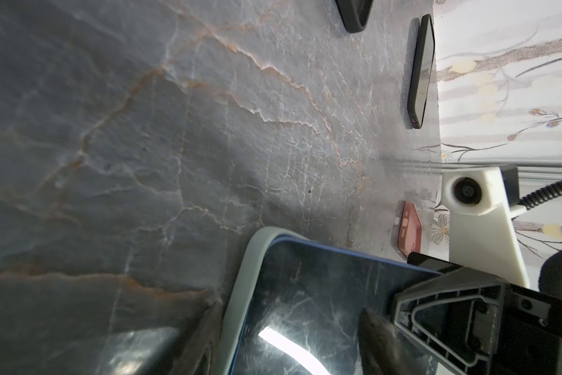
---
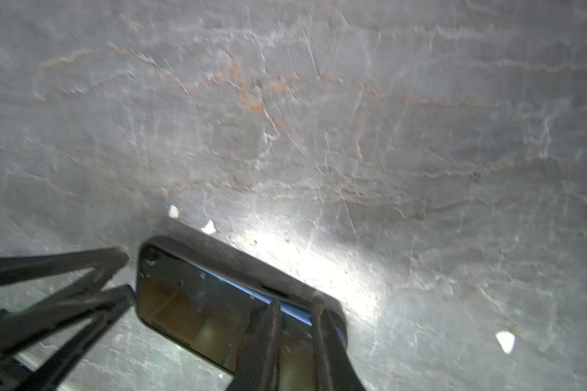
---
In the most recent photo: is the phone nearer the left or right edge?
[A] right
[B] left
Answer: [B] left
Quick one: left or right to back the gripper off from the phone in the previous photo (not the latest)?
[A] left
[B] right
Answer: [A] left
